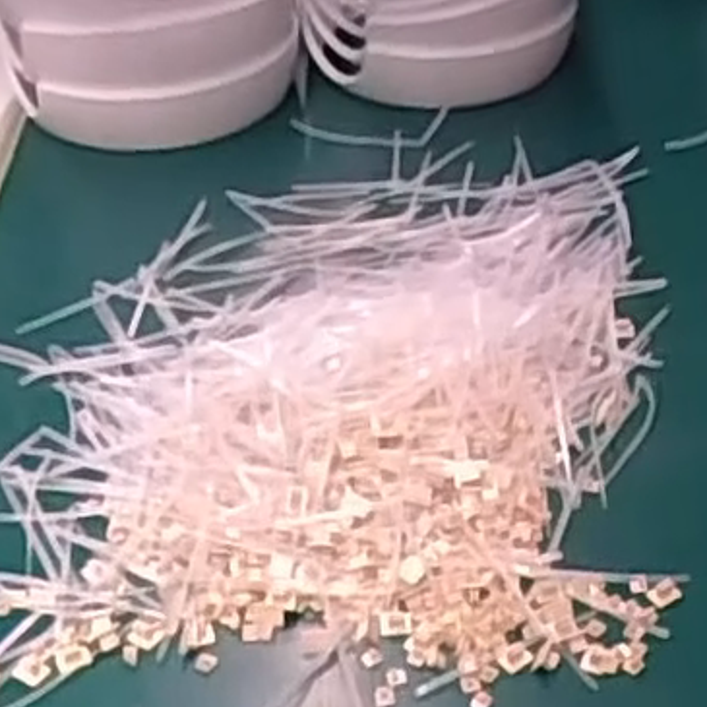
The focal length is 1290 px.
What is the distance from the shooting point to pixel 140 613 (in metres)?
0.333

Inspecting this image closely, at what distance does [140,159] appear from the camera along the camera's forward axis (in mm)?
524

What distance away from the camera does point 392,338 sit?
0.399 meters

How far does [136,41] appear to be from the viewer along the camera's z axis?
19.58 inches

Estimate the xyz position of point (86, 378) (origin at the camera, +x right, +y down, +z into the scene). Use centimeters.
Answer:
(-8.1, 0.8, 41.0)

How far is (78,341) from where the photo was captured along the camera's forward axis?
42.8 centimetres

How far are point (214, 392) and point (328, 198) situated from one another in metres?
0.124

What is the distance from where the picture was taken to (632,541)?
345 mm

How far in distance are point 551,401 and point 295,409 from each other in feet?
0.249

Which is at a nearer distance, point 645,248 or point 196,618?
point 196,618

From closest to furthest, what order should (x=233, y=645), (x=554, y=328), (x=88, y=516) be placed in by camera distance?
1. (x=233, y=645)
2. (x=88, y=516)
3. (x=554, y=328)

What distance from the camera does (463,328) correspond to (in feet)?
1.318

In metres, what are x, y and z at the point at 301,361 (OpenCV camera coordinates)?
(-0.015, 0.003, 0.397)

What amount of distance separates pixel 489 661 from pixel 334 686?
3.9 cm

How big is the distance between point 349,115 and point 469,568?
26.1 centimetres

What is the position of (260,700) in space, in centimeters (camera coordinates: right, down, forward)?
(-2.2, 8.4, 31.2)

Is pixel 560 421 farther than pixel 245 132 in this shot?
No

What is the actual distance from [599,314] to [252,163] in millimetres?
172

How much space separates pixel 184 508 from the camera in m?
0.357

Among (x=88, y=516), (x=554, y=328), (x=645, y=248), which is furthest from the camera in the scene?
(x=645, y=248)

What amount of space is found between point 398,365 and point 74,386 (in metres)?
0.100

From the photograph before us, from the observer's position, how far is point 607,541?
346mm

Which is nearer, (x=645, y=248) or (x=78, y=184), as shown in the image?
(x=645, y=248)
